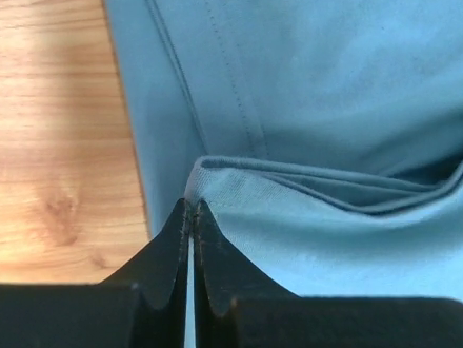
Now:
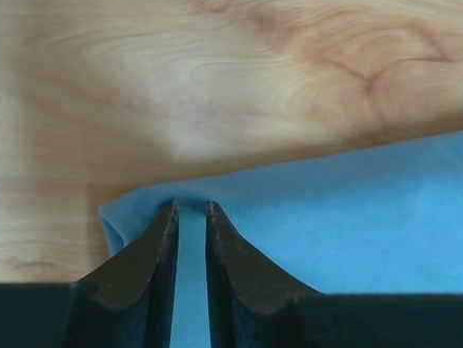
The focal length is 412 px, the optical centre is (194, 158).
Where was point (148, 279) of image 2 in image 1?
on the gripper
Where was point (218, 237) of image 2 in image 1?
on the gripper
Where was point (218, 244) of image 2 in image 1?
on the gripper
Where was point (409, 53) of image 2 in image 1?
out of view
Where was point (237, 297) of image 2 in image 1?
on the gripper
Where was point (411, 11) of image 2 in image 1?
out of view
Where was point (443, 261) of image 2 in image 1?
out of view
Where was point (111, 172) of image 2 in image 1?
out of view
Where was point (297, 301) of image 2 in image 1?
on the gripper
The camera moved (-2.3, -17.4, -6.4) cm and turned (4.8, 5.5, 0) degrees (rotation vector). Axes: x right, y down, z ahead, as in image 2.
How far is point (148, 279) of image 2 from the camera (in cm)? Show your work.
Same point in image 1: it moves with the camera, so can't triangulate
Depth ≈ 8.0 cm
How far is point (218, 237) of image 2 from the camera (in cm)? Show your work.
Same point in image 1: it moves with the camera, so can't triangulate
Depth ≈ 10.7 cm
